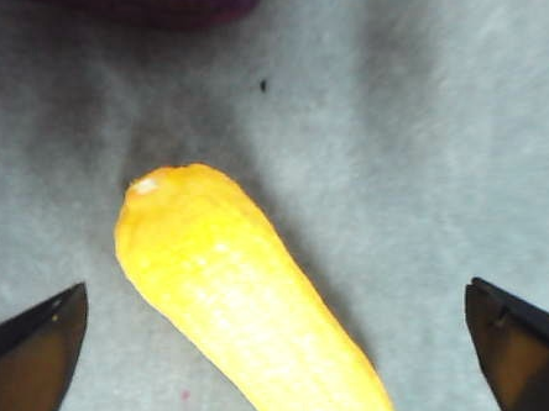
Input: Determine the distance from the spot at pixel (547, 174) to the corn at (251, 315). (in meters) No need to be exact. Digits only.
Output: 0.15
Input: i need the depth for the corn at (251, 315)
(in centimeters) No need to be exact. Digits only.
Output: 16
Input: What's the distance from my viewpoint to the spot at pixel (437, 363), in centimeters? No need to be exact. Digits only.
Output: 23
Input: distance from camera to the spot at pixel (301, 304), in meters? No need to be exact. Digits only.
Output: 0.17
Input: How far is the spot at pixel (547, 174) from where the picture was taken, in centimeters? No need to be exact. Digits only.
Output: 24
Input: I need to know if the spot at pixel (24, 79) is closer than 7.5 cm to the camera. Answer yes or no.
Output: No
